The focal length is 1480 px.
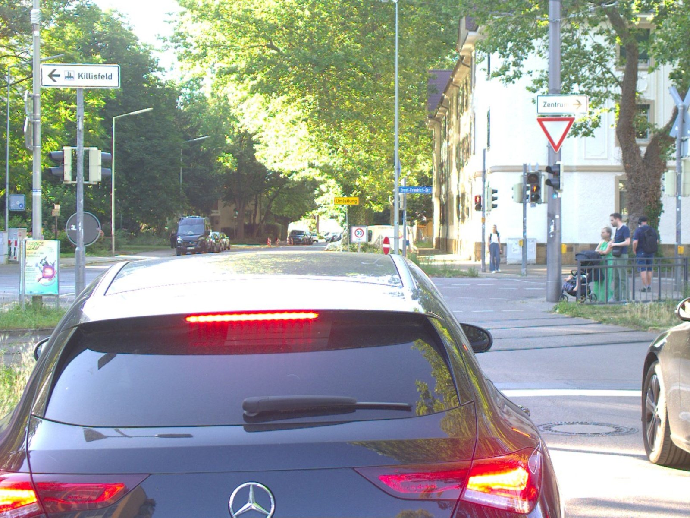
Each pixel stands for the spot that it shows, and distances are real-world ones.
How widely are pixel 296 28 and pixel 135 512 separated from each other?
60922mm

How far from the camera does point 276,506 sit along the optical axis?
3.58 meters

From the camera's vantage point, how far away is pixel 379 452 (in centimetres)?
368

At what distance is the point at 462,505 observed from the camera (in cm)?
366

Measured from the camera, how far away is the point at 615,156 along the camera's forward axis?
5825 centimetres

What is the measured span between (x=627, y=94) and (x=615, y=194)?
10.3 m

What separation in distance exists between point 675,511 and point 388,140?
59.5 m

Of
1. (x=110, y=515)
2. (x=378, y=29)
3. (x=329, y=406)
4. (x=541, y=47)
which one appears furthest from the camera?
(x=378, y=29)

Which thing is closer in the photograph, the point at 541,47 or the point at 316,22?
the point at 541,47

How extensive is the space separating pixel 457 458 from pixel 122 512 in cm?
87

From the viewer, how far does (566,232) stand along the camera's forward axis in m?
58.6

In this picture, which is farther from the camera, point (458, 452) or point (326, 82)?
point (326, 82)

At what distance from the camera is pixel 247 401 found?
385 cm

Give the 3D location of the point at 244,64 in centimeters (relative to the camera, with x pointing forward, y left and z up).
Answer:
(6734, 458, 883)

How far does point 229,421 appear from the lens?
379cm

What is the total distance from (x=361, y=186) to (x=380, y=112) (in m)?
4.06

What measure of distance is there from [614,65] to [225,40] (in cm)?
2354

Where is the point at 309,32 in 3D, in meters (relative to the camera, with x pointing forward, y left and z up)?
(62.67, 1.52, 9.56)

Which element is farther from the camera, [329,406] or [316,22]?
[316,22]

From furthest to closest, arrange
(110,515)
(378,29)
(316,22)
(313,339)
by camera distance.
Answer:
1. (378,29)
2. (316,22)
3. (313,339)
4. (110,515)

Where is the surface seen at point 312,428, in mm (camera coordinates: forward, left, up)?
(3800, 83, -433)

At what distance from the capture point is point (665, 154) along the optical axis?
154ft

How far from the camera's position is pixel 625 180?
58.2 metres
